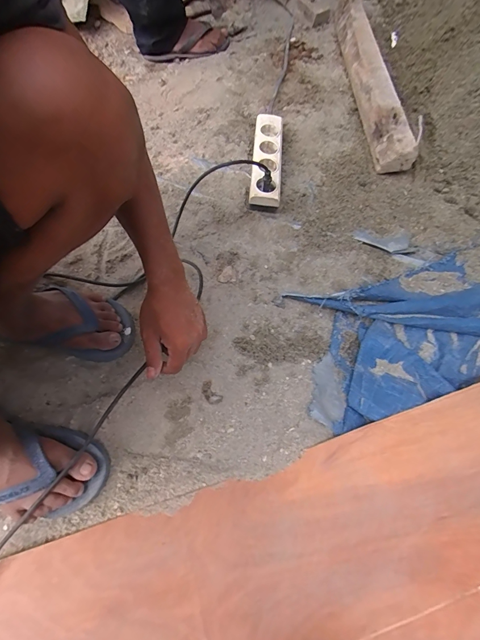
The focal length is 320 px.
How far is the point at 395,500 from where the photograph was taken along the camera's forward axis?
0.43 meters

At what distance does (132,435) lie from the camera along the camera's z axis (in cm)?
47.8

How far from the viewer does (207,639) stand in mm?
388

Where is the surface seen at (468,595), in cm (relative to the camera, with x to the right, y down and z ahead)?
(26.8, 32.0, 39.0)

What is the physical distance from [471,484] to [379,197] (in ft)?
1.66

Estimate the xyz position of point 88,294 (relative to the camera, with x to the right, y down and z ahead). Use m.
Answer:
(-0.257, -0.045, 0.537)

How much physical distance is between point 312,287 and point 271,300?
8.0 centimetres

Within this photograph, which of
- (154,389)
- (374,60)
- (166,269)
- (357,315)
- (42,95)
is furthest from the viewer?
(374,60)

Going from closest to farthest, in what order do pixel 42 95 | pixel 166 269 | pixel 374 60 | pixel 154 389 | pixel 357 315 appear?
pixel 42 95 < pixel 166 269 < pixel 154 389 < pixel 357 315 < pixel 374 60

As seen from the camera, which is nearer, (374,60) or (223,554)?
(223,554)

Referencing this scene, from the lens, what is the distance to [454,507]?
0.43 metres

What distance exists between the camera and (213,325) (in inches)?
21.48

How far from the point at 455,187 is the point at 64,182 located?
2.364 feet

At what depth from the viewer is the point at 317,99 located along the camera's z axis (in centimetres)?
74.1

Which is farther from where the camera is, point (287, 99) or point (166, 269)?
point (287, 99)

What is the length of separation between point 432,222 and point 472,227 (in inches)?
3.02

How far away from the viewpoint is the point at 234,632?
389 mm

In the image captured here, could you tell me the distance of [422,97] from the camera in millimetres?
685

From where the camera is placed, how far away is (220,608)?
399 mm

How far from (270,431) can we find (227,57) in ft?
3.08

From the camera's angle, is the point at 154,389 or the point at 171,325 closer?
the point at 171,325

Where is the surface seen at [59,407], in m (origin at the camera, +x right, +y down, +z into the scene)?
(-0.273, 0.131, 0.488)

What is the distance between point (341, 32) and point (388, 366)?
0.86 m
